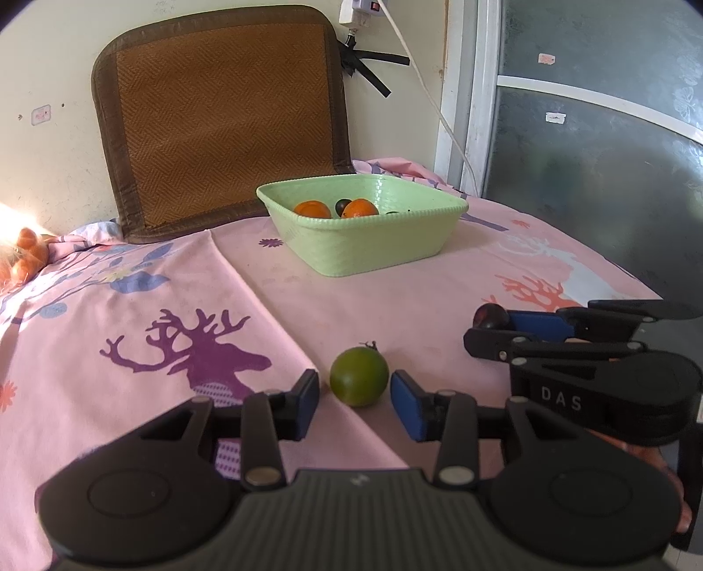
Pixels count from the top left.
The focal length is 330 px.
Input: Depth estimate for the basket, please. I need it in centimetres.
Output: 23.0 cm
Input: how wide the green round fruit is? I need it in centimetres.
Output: 2.9 cm
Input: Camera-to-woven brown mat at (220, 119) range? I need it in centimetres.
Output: 38.8 cm
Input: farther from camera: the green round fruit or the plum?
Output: the plum
